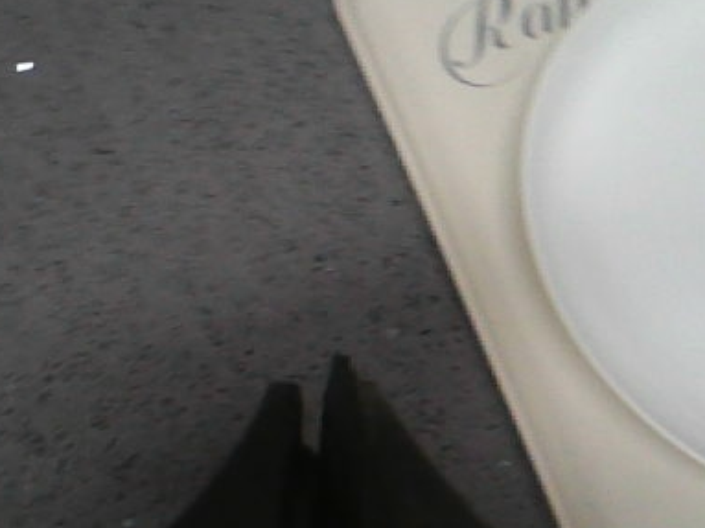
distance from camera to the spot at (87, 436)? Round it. ~27cm
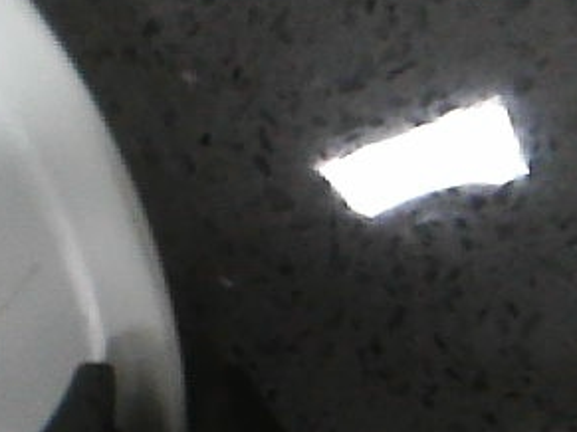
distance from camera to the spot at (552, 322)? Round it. ~13cm
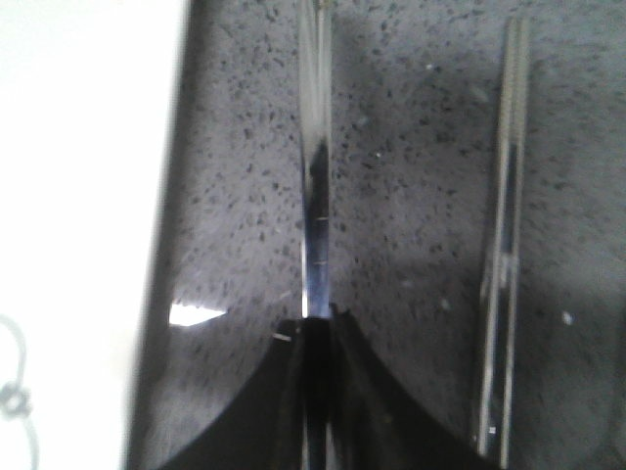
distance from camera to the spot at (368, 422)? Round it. ~7cm
